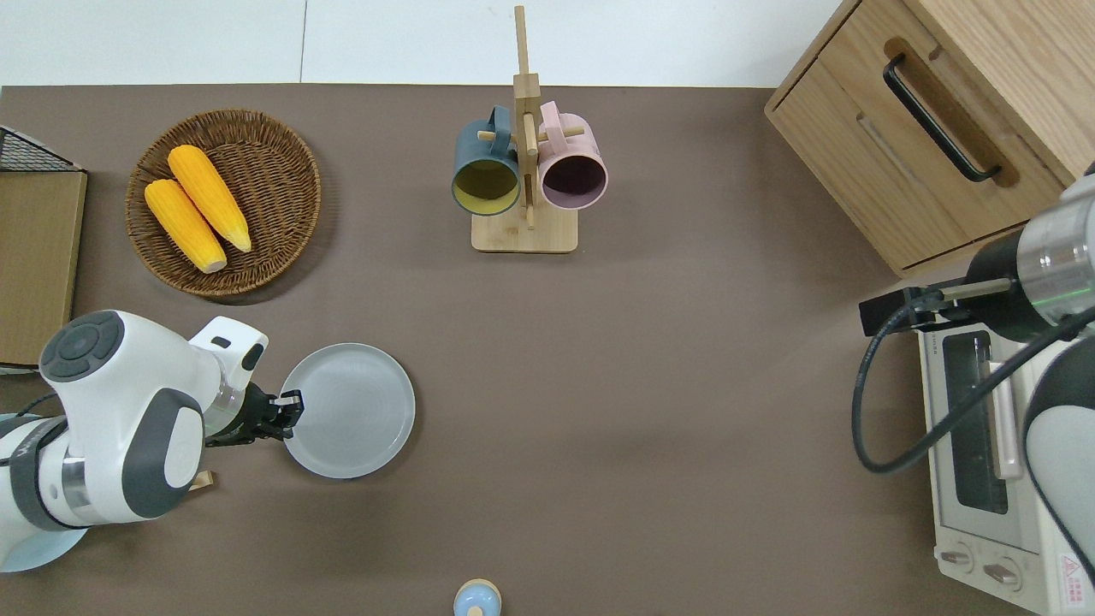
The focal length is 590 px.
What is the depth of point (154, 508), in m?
0.498
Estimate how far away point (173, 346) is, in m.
0.540
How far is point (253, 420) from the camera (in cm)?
67.7
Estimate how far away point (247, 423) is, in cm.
66.9
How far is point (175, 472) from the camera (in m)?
0.510
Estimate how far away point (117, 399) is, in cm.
48.5
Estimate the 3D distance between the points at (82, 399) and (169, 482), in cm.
9.5
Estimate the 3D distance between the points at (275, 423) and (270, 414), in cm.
3.6
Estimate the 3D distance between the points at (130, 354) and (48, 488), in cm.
12.0
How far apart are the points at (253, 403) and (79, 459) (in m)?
0.202
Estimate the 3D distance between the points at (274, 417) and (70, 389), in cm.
27.4
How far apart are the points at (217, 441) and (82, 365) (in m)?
0.283
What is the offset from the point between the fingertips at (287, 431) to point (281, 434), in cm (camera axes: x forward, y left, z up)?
-3.0, -0.5, 0.3
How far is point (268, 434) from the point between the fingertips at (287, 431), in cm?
4.9
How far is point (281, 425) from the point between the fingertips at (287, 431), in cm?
5.5
